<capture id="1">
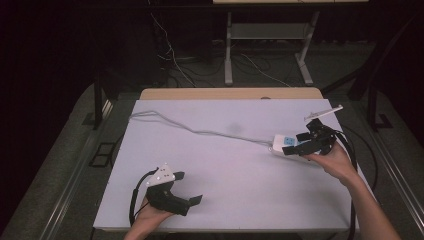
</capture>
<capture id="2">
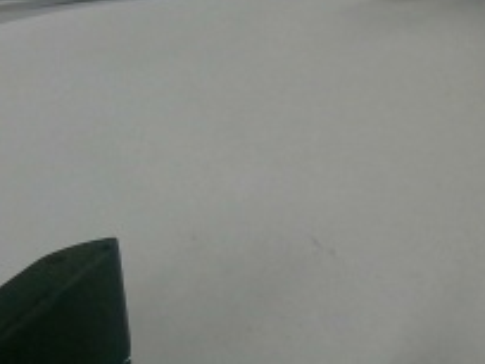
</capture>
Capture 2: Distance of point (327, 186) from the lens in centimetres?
Close to 20.6 centimetres.
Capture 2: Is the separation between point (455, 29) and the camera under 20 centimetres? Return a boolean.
False
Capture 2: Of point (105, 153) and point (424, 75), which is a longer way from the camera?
Point (424, 75) is farther.
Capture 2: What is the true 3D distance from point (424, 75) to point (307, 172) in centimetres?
Around 10.9 centimetres.
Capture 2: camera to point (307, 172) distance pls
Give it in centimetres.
The depth is 21.1 centimetres.
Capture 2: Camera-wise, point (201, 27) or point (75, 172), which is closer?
Point (75, 172) is nearer the lens.
